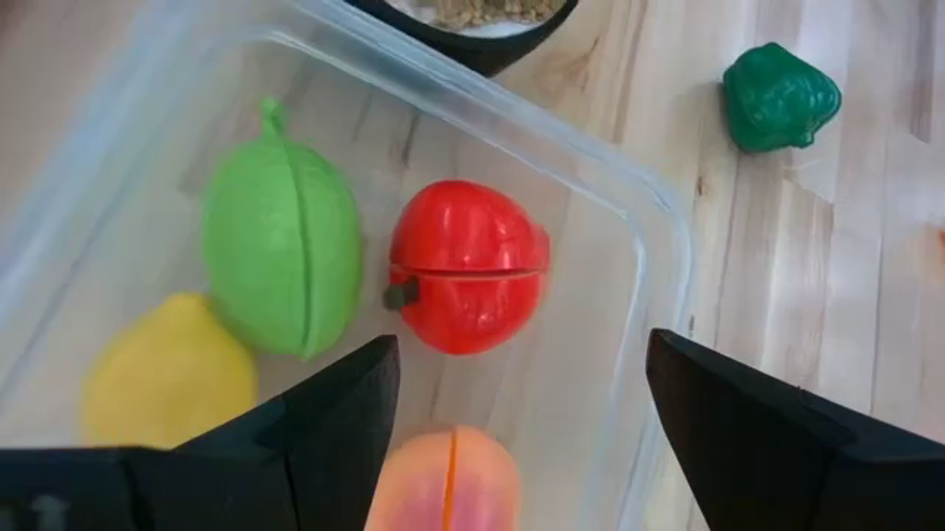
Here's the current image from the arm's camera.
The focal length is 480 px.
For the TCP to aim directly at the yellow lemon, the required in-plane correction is 0.092 meters to the left and 0.016 meters down.
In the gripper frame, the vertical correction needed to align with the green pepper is 0.057 meters up.
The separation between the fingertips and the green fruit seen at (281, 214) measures 0.079 meters.
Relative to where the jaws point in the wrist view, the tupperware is 0.047 meters up.
